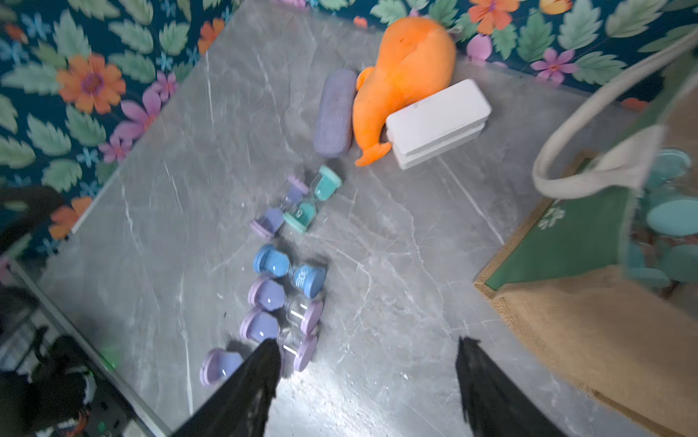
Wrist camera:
Operator: The gripper must shift which way to line up with the white box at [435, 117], left or right?
Robot: Right, that's it.
Operator: Looking at this photo, what's the depth of the white box?
Robot: Its depth is about 35.5 cm.
Operator: image from the wrist: is it up or down to get on the white box
Robot: Shift up.
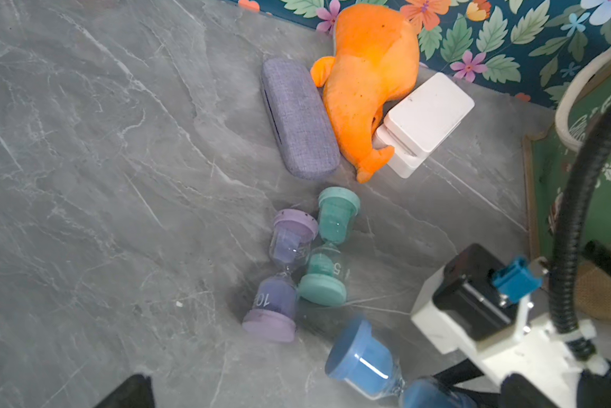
Operator: The gripper must shift which way to line up with the purple hourglass at [281, 278], left or right?
Robot: Left, that's it.
Operator: Looking at this photo, what's the depth of the purple hourglass at [281, 278]?
Robot: Its depth is about 30.3 cm.
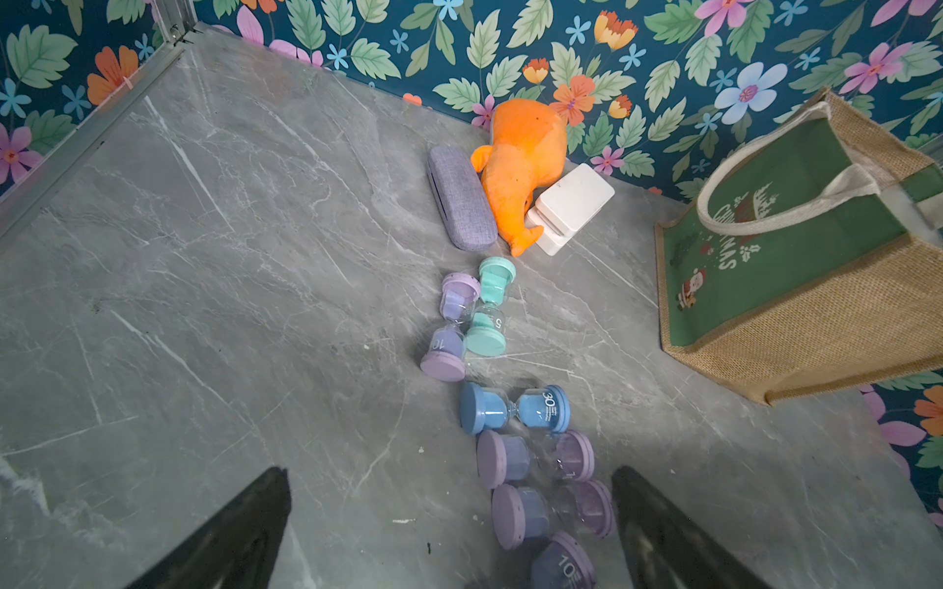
Operator: The gripper must shift which way to line up with the canvas bag at [796, 265], left or right?
Robot: Right, that's it.
Operator: Looking at this photo, what's the depth of the canvas bag at [796, 265]?
Robot: Its depth is about 33.0 cm.
